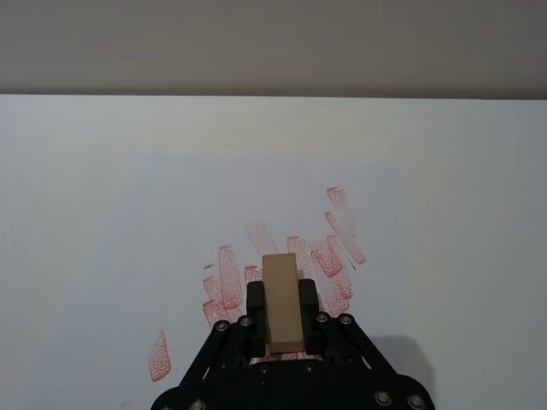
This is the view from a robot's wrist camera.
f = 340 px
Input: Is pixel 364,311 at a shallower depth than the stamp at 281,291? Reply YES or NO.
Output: NO.
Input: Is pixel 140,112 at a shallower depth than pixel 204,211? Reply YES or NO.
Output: NO.
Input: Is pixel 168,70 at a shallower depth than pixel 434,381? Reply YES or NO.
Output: NO.
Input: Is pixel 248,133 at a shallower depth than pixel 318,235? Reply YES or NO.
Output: NO.
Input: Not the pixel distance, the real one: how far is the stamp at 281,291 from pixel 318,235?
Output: 0.063 m.
